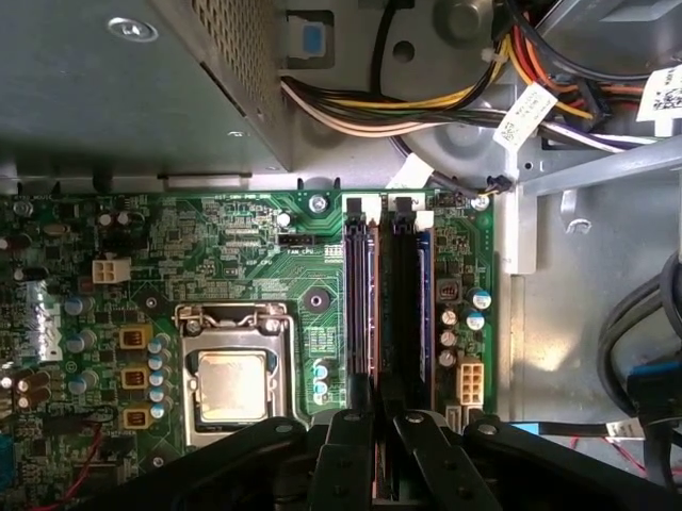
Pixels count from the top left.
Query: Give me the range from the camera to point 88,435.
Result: 19.3 centimeters
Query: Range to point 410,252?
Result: 17.1 centimeters
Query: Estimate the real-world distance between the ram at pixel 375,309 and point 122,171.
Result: 12.5 centimeters
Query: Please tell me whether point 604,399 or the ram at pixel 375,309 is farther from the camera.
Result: point 604,399
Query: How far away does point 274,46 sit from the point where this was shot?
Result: 15.1 centimeters
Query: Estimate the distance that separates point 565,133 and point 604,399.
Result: 13.4 centimeters
